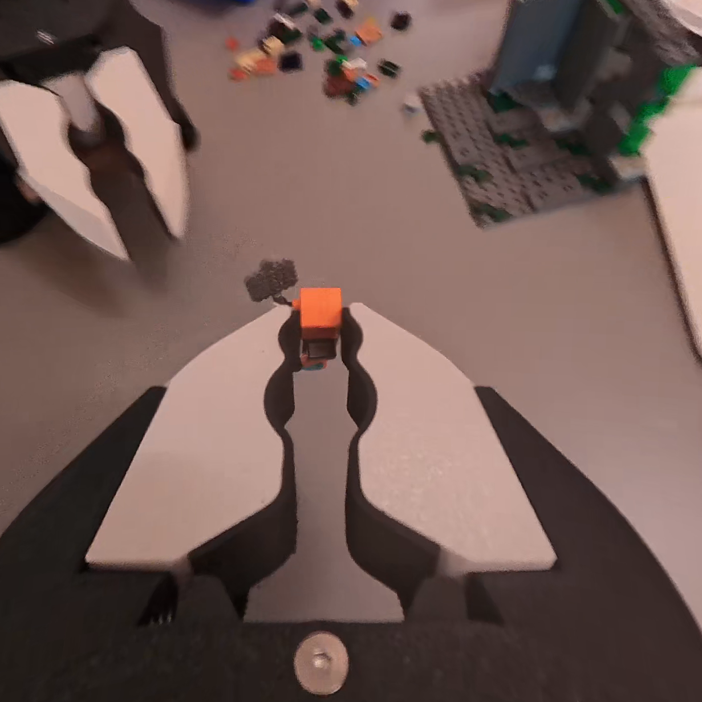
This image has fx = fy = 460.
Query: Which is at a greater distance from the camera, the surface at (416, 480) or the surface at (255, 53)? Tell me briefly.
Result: The surface at (255, 53) is further away.
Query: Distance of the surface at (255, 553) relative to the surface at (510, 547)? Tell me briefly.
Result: That's roughly 0.037 m.
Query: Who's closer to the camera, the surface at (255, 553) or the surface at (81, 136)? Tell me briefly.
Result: The nearer one is the surface at (255, 553).
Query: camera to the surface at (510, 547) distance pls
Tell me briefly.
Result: That's 0.068 m.
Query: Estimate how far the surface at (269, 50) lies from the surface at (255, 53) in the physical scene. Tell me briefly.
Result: They're about 0.012 m apart.
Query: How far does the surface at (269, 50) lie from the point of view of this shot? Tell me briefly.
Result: Estimated at 0.349 m.
